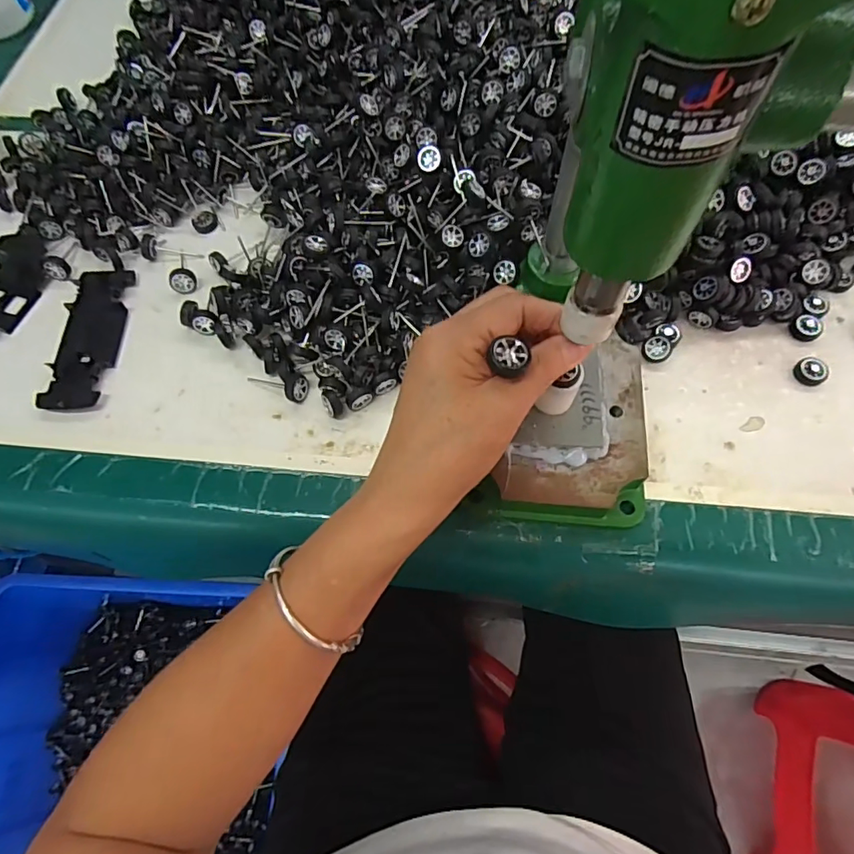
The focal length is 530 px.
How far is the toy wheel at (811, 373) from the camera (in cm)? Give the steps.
Edges: (792, 371), (829, 371)
Actual size ≈ 2.6 cm
Size in pixels = 829 − 792 = 37 px
Distance = focal length × actual size ÷ size in pixels = 530 × 2.6 ÷ 37 = 37.2 cm
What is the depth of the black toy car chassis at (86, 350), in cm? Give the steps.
Edges: (114, 271), (65, 412)
Actual size ≈ 11.5 cm
Size in pixels = √((114 − 65)² + (412 − 271)²) = 149 px
Distance = focal length × actual size ÷ size in pixels = 530 × 11.5 ÷ 149 = 40.9 cm
